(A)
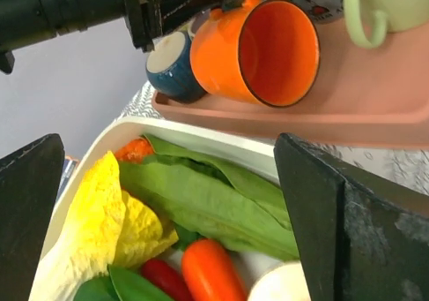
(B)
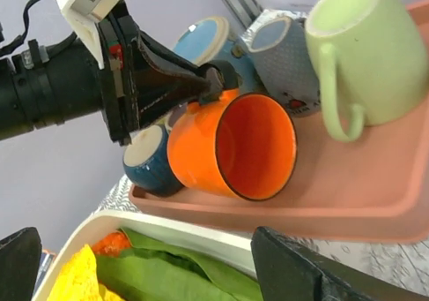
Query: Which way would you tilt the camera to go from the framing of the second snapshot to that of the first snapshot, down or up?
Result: down
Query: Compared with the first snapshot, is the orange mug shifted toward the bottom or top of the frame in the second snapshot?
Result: bottom
